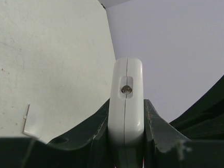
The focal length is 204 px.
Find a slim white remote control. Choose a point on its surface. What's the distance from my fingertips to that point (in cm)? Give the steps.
Where the fingertips would meet: pixel (130, 102), depth ≈ 14.9 cm
Slim white remote control: pixel (126, 107), depth ≈ 9.5 cm
Ahead = object depth − fingertip depth = 9.5 − 14.9 = -5.4 cm
Right of the fingertips ≈ 0.0 cm
Down from the fingertips ≈ -0.4 cm
Straight-line distance = √(ahead² + right² + down²) = √((-5.4)² + 0.0² + (-0.4)²) = 5.4 cm
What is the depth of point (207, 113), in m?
0.208
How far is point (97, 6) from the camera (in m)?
0.840
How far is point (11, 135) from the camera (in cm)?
27.1
